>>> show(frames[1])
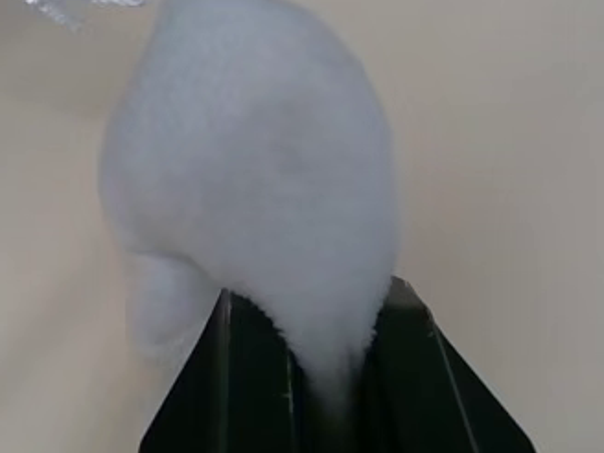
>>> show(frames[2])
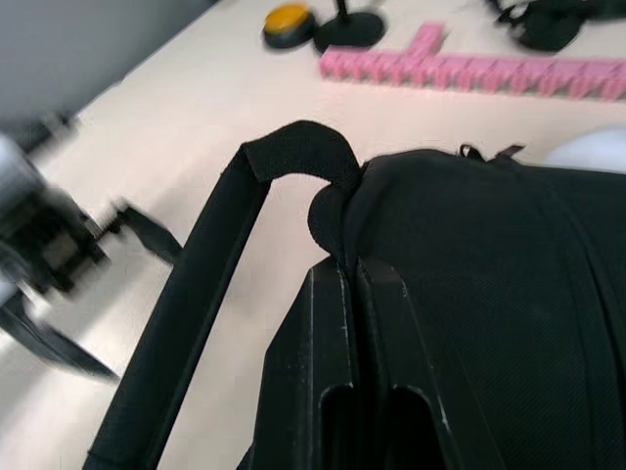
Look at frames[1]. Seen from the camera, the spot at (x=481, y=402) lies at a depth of 6.7 cm.
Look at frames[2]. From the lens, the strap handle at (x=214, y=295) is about 11.8 cm away.
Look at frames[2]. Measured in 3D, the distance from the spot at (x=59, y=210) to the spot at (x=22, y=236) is 2.5 cm.
